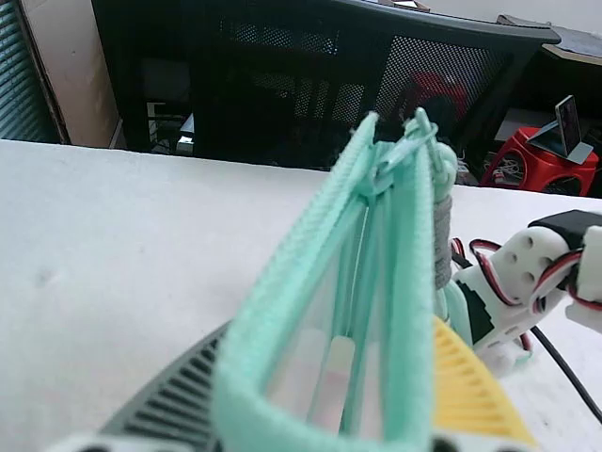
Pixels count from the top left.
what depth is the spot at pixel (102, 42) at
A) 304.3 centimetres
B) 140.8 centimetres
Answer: B
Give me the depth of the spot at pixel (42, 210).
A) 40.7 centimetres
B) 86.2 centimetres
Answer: A
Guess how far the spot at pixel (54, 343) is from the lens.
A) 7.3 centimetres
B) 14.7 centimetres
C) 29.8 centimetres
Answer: C
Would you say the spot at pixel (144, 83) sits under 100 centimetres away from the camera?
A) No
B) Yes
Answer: A
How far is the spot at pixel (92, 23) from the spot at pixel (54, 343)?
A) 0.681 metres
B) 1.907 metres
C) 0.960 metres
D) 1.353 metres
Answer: D
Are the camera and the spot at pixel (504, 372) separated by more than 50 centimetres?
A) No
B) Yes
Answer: A
